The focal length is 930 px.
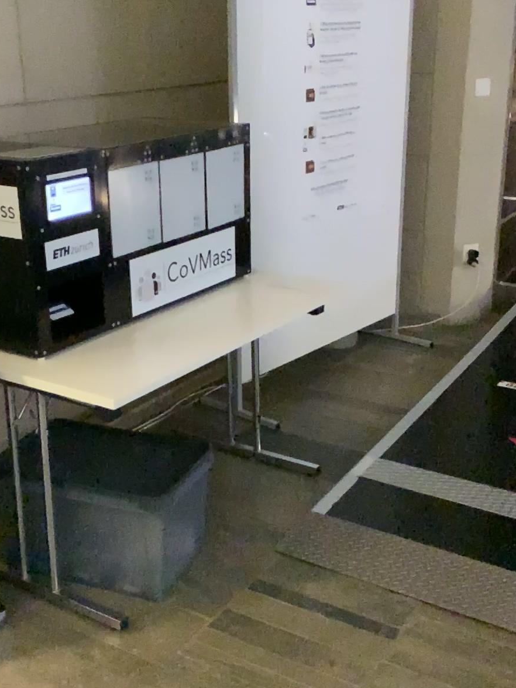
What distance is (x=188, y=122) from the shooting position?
426 cm

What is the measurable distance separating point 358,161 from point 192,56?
902mm

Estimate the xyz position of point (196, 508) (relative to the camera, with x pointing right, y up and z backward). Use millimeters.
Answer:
(-185, -495, -2816)

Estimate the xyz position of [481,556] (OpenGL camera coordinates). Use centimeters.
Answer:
(66, -63, -279)

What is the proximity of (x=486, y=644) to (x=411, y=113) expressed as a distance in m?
2.88

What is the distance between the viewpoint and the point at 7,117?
3.28 metres

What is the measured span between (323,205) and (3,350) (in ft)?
6.20

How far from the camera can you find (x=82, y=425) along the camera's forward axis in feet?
9.25

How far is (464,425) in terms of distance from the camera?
3591mm

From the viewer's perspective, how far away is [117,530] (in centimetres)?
261

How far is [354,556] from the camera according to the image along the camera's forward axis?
111 inches

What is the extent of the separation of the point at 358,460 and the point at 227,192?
1.07 metres

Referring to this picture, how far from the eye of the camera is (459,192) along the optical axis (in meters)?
4.71

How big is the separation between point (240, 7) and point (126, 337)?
1.43 m

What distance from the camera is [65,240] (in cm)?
243

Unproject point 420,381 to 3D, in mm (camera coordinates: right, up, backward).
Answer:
(713, -163, -4127)

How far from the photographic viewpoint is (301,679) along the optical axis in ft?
7.57

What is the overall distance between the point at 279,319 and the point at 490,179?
2.43 meters
